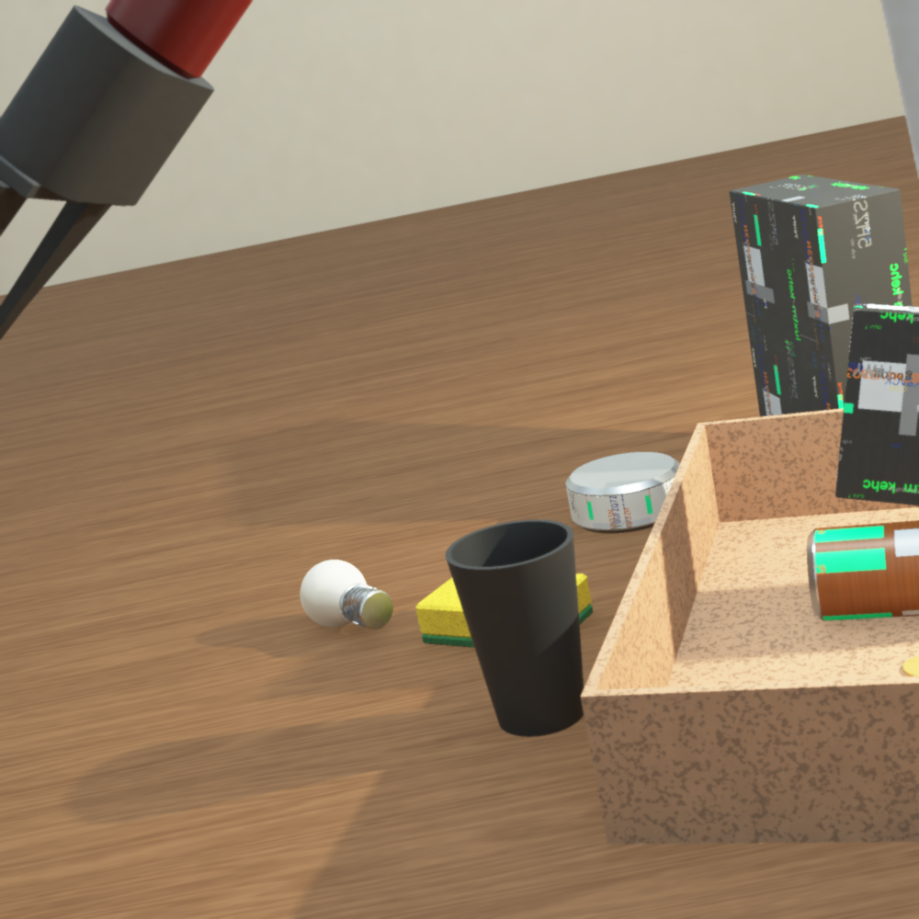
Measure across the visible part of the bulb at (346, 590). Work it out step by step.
Real span: about 4.2 cm
Edge pixels: (345, 624), (348, 563)
Span in the image = sqrt((348 - 345)^2 + (624 - 563)^2) = 61 px
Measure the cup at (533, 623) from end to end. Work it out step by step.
Real span: about 11.5 cm
Edge pixels: (502, 523), (567, 727)
Span in the image = sqrt((567 - 502)^2 + (727 - 523)^2) = 214 px
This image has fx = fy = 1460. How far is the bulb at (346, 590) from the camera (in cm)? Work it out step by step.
Distance from the camera = focal length * real span / span in the image = 1460 * 4.2 / 61 = 100.5 cm
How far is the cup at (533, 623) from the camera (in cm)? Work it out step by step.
Distance from the camera = focal length * real span / span in the image = 1460 * 11.5 / 214 = 78.5 cm
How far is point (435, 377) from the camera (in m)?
1.63
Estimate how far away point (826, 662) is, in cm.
79.0
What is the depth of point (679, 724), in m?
0.64
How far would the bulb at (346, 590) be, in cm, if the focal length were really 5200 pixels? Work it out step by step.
Distance from the camera = focal length * real span / span in the image = 5200 * 4.2 / 61 = 358.0 cm
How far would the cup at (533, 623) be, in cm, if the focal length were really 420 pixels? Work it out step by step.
Distance from the camera = focal length * real span / span in the image = 420 * 11.5 / 214 = 22.6 cm
